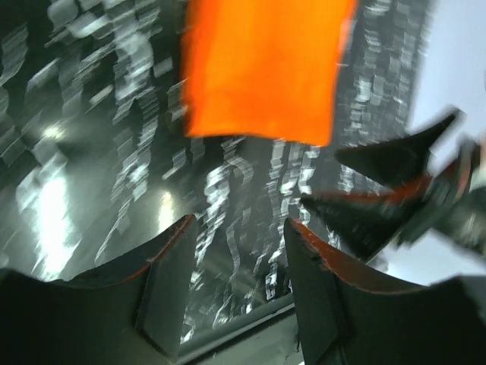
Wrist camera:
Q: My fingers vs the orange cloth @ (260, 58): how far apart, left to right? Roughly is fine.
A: The lateral shift required before the jaws line up with the orange cloth @ (260, 58) is 2 centimetres right.
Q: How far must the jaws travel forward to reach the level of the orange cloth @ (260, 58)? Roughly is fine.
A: Only counting the approach direction, the orange cloth @ (260, 58) is forward of the fingertip plane by 22 centimetres.
